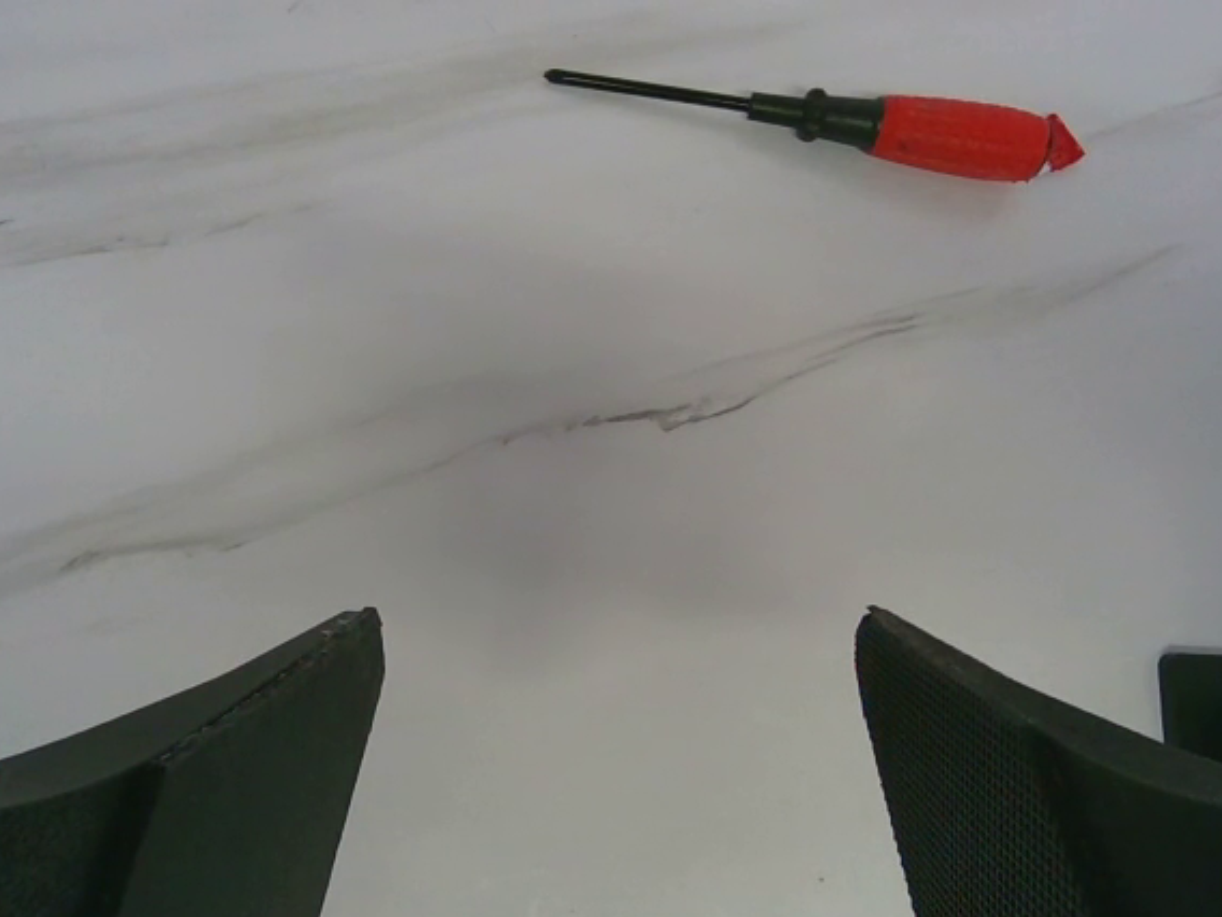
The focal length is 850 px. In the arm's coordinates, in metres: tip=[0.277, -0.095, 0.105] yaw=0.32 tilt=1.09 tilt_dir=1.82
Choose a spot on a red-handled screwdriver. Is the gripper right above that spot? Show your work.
Red-handled screwdriver: at (958, 138)
Spot straight below the gripper: (552, 650)
Offset right in the image ≈ 0.127 m
Offset up in the image ≈ 0.163 m
Image right, in the arm's axes = (cos(yaw), sin(yaw)) = (cos(0.32), sin(0.32)) = (0.949, 0.315)
Image up, in the arm's axes = (-sin(yaw), cos(yaw)) = (-0.315, 0.949)
Move = offset right × image right + offset up × image up = 0.127 × (0.949, 0.315) + 0.163 × (-0.315, 0.949) = (0.069, 0.195) m
New position = tip + move = (0.277, -0.095) + (0.069, 0.195) = (0.346, 0.100) m
Length of the move = √(0.069² + 0.195²) = 0.207 m
Lined up (within 0.02 m)? 0.207 ≥ 0.02, so no
